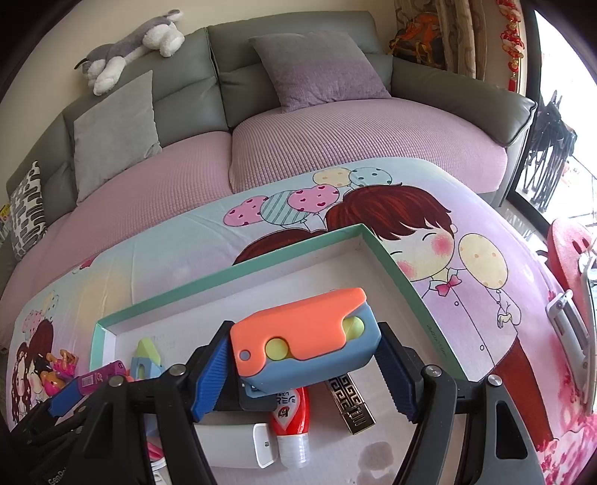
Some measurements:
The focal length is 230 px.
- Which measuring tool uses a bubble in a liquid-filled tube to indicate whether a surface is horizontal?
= A spirit level
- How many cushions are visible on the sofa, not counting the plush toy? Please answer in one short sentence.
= There are three cushions visible on the sofa.
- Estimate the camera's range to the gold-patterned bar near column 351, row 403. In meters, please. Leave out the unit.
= 0.115
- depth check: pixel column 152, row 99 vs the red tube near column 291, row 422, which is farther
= pixel column 152, row 99
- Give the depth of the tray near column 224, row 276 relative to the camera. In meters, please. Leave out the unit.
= 0.185
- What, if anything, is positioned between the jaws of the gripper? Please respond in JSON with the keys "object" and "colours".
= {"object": "plastic toy-like item", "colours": ["orange", "blue"]}
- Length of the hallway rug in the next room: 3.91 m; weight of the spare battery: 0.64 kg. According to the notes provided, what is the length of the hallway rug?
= 3.91 m
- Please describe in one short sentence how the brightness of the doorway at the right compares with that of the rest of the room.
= The doorway at the right is considerably brighter than the rest of the room.
